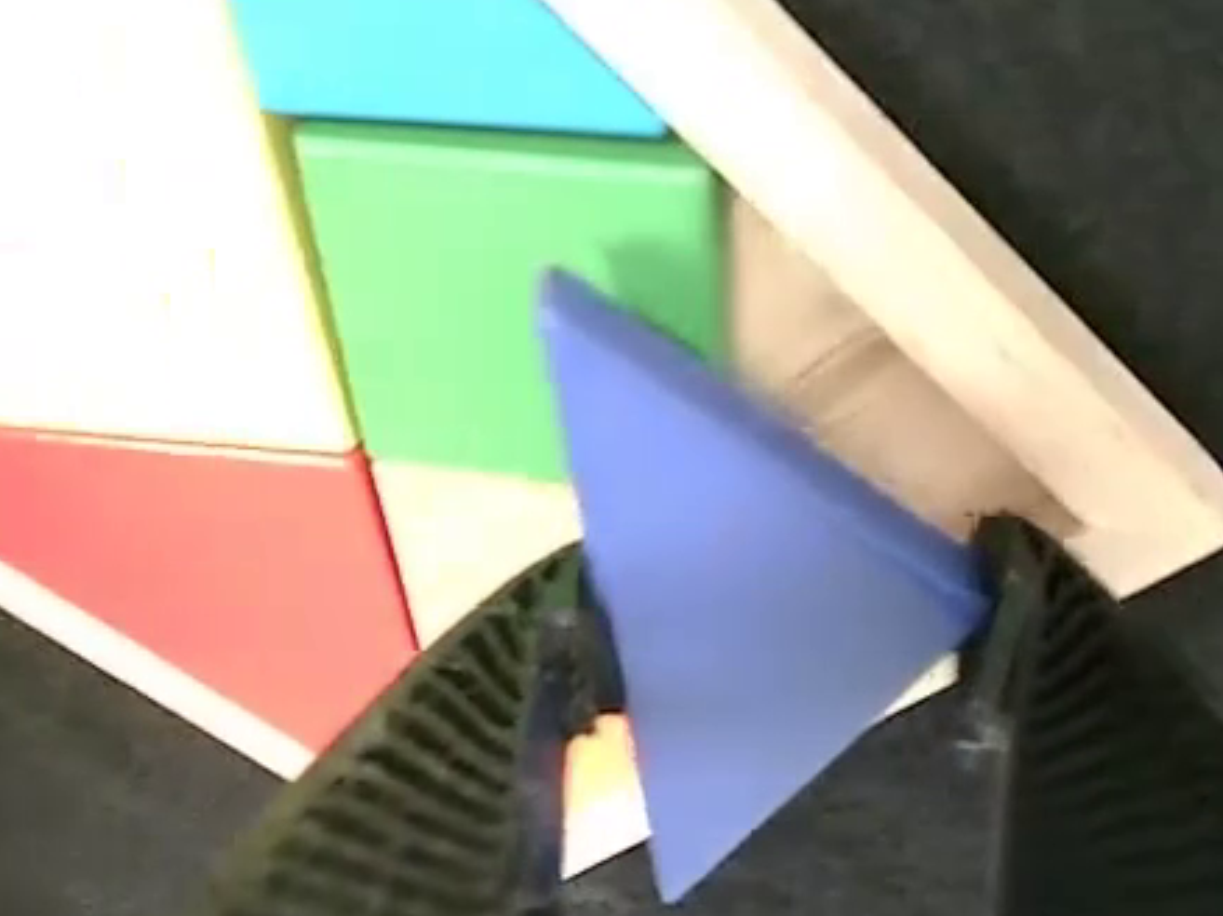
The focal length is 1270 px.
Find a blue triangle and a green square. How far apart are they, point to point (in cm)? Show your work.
Blue triangle: pixel (774, 596), depth ≈ 11.8 cm
Green square: pixel (439, 224), depth ≈ 11.4 cm
Gap across the image ≈ 4.5 cm
Depth gap = 11.8 - 11.4 = 0.4 cm
Straight-line distance = √(gap across the image² + depth gap²) = √(4.5² + 0.4²) = 4.5 cm
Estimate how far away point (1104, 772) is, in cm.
9.4
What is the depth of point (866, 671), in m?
0.121
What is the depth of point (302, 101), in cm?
10.9
